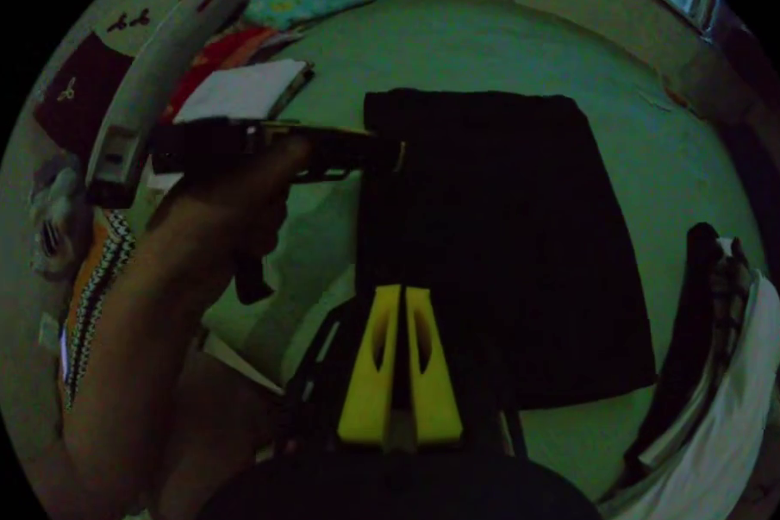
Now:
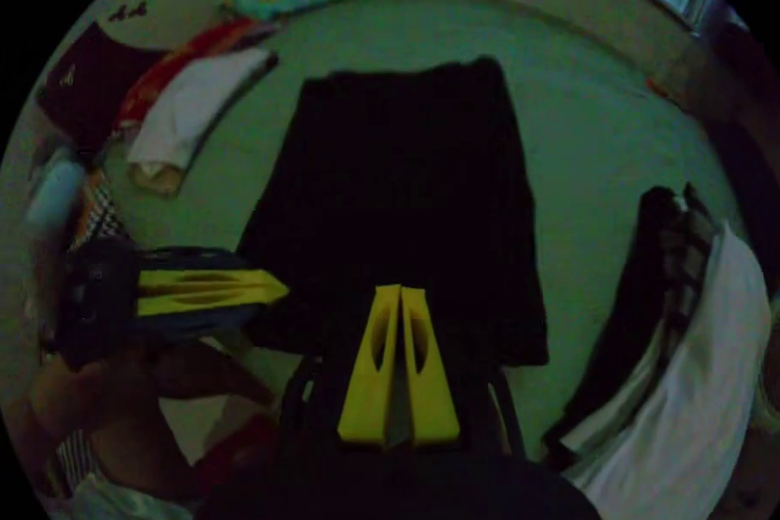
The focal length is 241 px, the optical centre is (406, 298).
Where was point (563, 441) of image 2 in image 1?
[640, 457]
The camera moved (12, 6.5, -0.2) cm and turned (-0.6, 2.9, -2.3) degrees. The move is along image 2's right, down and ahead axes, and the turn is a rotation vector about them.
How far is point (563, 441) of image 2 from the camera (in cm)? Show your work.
In image 1: (640, 457)
Lens distortion: too large to triangulate
Depth ≈ 20.2 cm
